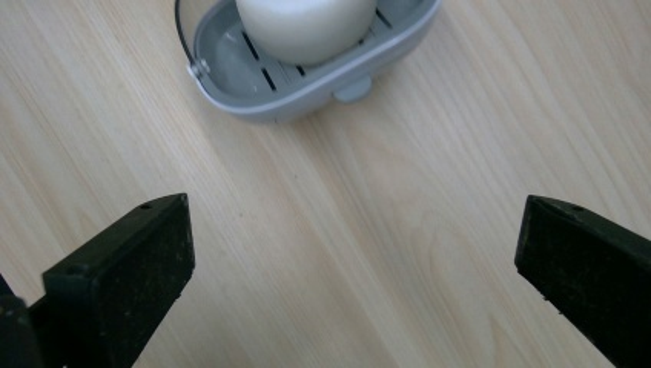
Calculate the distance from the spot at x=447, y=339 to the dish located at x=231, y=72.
Approximately 21.6 centimeters
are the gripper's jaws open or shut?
the jaws are wide open.
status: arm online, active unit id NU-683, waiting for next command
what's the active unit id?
the active unit id is NU-683.
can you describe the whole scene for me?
a grey oval container with slots in its base sits at the top of the view, with a smooth, rounded white object in it. it's on a light wood-grain surface that's otherwise clear. two dark gripper jaws come in from the lower left and right, with empty space between them.
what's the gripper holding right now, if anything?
nothing
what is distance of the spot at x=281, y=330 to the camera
Approximately 21.8 centimeters
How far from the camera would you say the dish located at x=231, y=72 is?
Approximately 18.9 centimeters
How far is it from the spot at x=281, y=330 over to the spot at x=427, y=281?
Approximately 10.1 centimeters
